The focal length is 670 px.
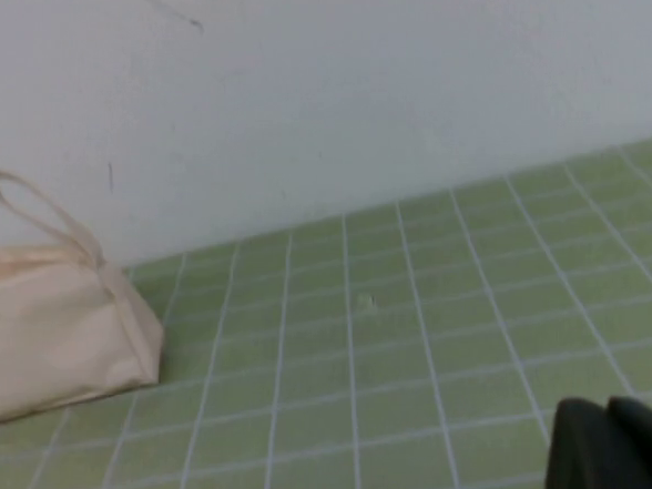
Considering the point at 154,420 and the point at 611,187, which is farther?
the point at 611,187

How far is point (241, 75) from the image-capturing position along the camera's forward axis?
53.0 cm

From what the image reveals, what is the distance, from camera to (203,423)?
0.400m

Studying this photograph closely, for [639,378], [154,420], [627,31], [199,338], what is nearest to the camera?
[639,378]

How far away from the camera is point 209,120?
1.799 feet

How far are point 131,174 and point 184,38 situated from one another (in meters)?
0.125

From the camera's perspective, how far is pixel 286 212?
0.597 metres

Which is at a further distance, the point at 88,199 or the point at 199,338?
the point at 88,199

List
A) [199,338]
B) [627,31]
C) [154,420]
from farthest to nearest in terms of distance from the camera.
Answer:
[627,31] → [199,338] → [154,420]

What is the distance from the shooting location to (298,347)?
1.459 ft

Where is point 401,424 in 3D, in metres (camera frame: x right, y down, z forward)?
(0.041, 0.098, 0.363)

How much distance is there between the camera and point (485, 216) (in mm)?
539

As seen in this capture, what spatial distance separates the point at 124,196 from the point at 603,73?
1.338ft

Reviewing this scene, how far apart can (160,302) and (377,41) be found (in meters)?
0.265

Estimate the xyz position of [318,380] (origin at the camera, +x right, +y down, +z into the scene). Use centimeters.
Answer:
(-0.4, 8.4, 41.0)

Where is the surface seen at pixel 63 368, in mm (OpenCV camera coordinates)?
(-160, 76, 412)

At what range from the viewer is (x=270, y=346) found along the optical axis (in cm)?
45.3

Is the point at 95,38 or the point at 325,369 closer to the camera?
the point at 325,369

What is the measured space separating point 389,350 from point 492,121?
0.243 metres

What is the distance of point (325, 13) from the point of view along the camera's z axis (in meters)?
0.509

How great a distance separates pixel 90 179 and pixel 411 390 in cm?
33.9

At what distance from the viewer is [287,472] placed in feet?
1.152

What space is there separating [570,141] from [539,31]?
10.2 centimetres
